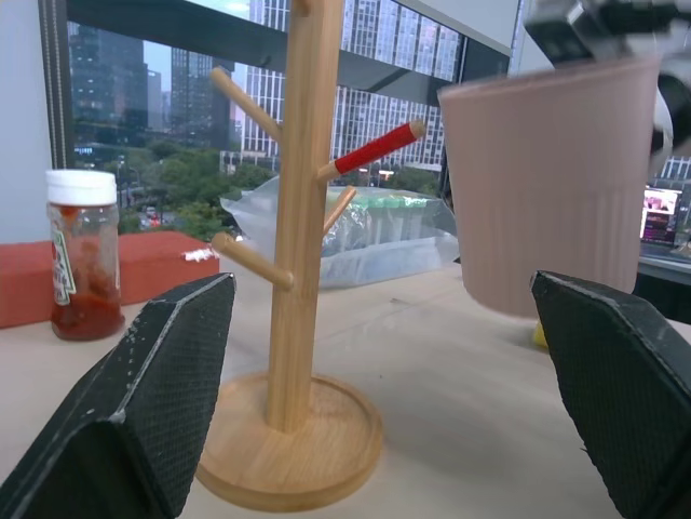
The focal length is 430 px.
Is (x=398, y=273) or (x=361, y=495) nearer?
(x=361, y=495)

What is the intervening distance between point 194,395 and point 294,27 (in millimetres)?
196

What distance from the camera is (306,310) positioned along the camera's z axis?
0.256 metres

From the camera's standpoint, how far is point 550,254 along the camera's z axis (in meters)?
0.209

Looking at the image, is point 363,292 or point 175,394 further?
point 363,292

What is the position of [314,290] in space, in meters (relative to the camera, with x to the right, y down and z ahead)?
(-0.019, 0.017, 0.256)

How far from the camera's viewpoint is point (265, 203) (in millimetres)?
608

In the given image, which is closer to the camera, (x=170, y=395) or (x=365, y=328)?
(x=170, y=395)

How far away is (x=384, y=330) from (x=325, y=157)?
0.913 ft

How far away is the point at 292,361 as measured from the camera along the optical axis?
26.1 centimetres

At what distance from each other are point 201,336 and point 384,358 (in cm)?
33.7

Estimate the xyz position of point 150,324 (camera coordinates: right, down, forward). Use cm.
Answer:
(-3.1, 1.0, 6.8)

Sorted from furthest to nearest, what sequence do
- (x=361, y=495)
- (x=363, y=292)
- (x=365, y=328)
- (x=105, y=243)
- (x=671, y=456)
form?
(x=363, y=292) > (x=365, y=328) > (x=105, y=243) > (x=361, y=495) > (x=671, y=456)

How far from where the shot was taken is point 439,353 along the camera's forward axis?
42.4cm

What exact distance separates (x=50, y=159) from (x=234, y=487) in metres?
0.666

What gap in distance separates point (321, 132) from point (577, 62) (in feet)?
0.506

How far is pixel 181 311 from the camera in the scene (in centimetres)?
7.2

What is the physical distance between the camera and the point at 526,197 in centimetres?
20.4

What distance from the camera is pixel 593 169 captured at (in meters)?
0.191

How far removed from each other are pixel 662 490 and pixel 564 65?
25.2cm

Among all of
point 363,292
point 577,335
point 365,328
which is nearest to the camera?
point 577,335

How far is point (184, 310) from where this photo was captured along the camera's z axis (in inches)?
2.86

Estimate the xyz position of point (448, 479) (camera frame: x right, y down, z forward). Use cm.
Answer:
(6.1, 13.0, 25.2)
